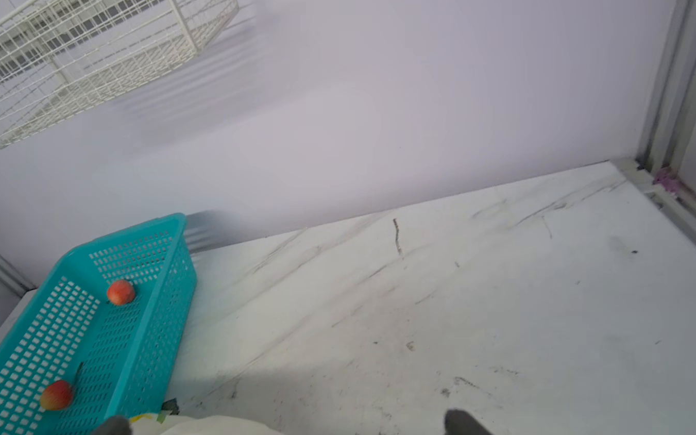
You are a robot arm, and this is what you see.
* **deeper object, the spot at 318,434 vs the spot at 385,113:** The spot at 385,113.
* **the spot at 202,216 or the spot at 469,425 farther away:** The spot at 202,216.
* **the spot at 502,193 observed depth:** 531 mm.
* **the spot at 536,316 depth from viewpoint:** 392 mm.
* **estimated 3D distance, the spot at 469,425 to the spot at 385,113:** 444 mm.
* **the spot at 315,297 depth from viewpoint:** 472 mm.
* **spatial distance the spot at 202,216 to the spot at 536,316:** 501 mm.
